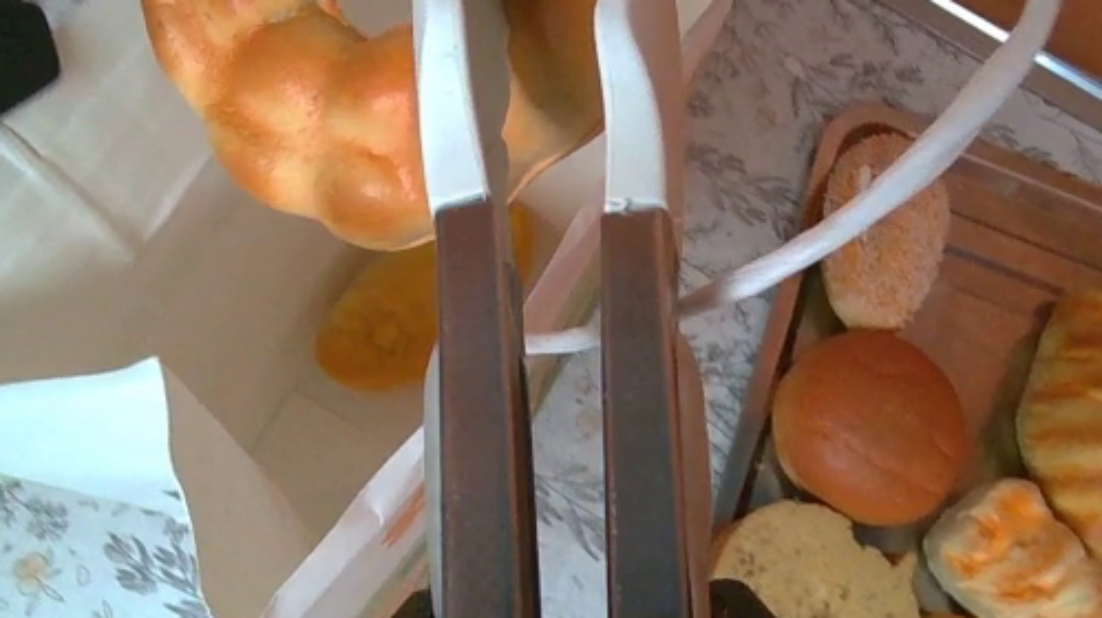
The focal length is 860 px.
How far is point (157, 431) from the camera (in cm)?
15.5
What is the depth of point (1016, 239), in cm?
48.7
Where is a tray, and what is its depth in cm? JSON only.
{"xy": [1036, 232], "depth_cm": 48.9}
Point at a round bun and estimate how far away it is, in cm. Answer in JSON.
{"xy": [866, 418], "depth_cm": 39.3}
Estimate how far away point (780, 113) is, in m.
0.490
